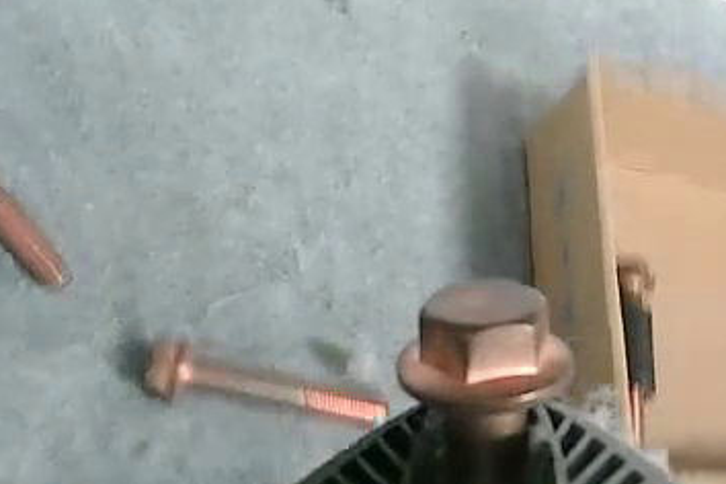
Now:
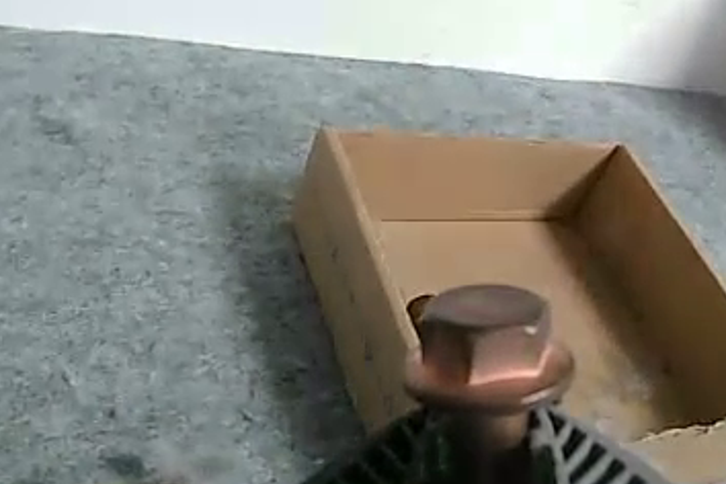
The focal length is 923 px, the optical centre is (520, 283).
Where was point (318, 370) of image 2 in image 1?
hidden
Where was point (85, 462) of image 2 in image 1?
[298, 345]
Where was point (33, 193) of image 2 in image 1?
[303, 62]
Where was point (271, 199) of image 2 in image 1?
[513, 117]
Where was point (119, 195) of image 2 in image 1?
[378, 82]
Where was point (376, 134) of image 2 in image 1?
[629, 86]
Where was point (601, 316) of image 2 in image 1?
out of view
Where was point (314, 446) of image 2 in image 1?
hidden
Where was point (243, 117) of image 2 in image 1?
[504, 17]
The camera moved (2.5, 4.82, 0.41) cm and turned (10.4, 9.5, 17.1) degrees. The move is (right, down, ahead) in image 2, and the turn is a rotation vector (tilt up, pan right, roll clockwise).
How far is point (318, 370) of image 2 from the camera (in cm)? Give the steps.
Same point in image 1: hidden, so can't triangulate
Depth ≈ 33.6 cm
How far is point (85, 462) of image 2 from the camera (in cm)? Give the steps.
Same point in image 1: (298, 345)
Lens distortion: small
Without the rotation = (298, 345) rotated by (-10.4, -9.5, -17.1) degrees = (176, 617)
Disparity in y = 617 - 462 = 155 px
Pixels from centre = 617 - 283 = 334 px
Depth = (focal length · move down - pixels from centre · move ahead) / disparity = (923 · 4.82 - 334 · 0.41) / 155 = (4448.86 - 136.94) / 155 = 4311.92 / 155 = 27.8 cm
